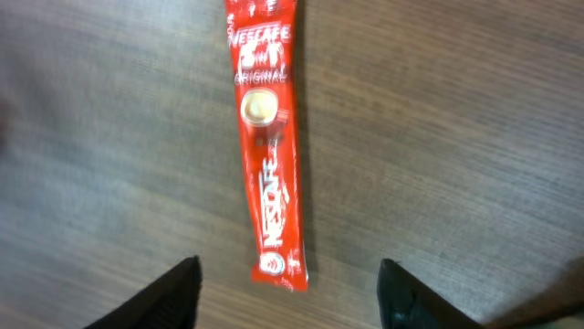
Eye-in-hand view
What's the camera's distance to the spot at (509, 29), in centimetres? The spot at (509, 29) lies at roughly 12.6 centimetres from the camera.
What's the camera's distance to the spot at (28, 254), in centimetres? The spot at (28, 254) lies at roughly 20.6 centimetres from the camera.
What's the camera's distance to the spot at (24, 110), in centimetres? The spot at (24, 110) lies at roughly 17.2 centimetres from the camera.
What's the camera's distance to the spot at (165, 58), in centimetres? The spot at (165, 58) lies at roughly 15.1 centimetres from the camera.
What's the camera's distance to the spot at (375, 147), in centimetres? The spot at (375, 147) lies at roughly 14.9 centimetres from the camera.
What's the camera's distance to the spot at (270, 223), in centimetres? The spot at (270, 223) lies at roughly 15.8 centimetres from the camera.
